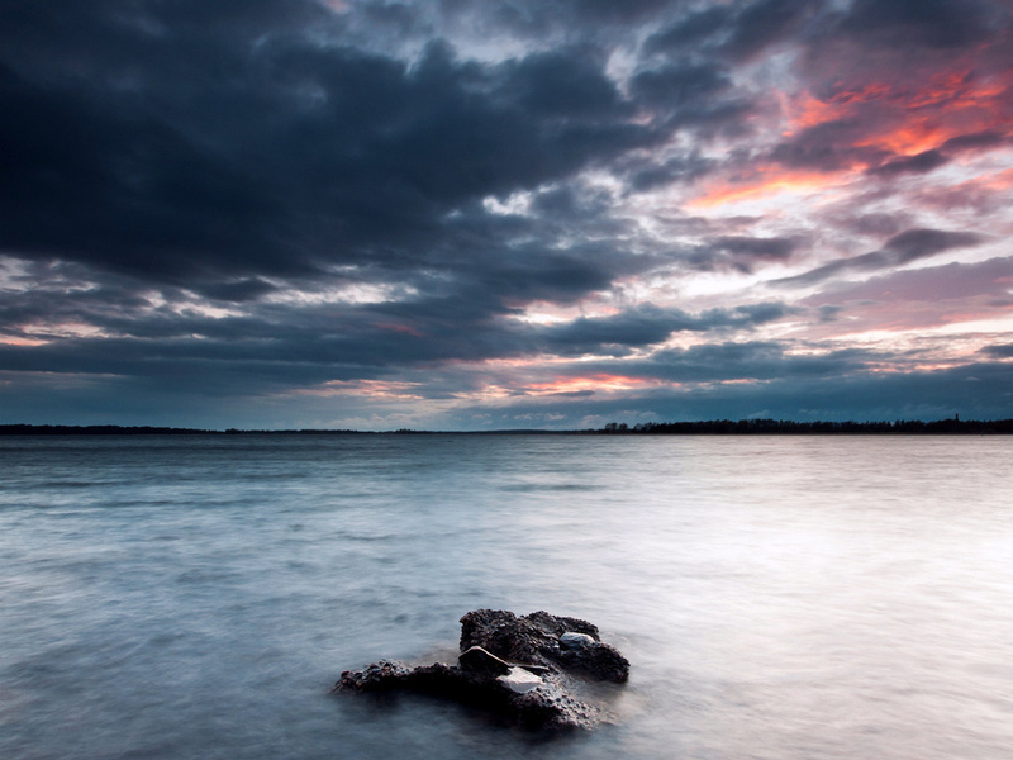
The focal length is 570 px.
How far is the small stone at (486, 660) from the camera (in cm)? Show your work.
Edges: (458, 656), (508, 669)
Physical size ≈ 36.4 cm
Apparent size = √((508 − 458)² + (669 − 656)²) = 52 px
Distance = focal length × physical size ÷ apparent size = 570 × 36.4 ÷ 52 = 399.0 cm
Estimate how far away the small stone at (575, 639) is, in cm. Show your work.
Edges: (559, 638), (596, 643)
Physical size ≈ 28.4 cm
Apparent size = √((596 − 559)² + (643 − 638)²) = 37 px
Distance = focal length × physical size ÷ apparent size = 570 × 28.4 ÷ 37 = 437.5 cm
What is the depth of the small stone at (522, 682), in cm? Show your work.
Edges: (495, 678), (543, 684)
Physical size ≈ 31.2 cm
Apparent size = √((543 − 495)² + (684 − 678)²) = 48 px
Distance = focal length × physical size ÷ apparent size = 570 × 31.2 ÷ 48 = 370.5 cm
